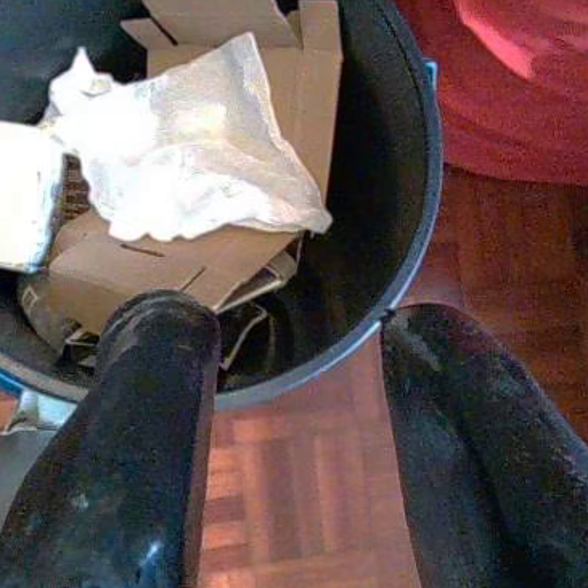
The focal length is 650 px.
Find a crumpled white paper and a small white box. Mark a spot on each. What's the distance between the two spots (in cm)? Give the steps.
Crumpled white paper: at (188, 150), depth ≈ 46.7 cm
Small white box: at (12, 195), depth ≈ 40.4 cm
Difference in the image plane ≈ 11.0 cm
Depth difference = 46.7 - 40.4 = 6.3 cm
Total distance = sqrt(difference in the image plane^2 + depth difference^2) = sqrt(11.0^2 + 6.3^2) = 12.7 cm
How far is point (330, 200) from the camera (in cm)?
48.3
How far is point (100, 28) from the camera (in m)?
0.479
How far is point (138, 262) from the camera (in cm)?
42.3
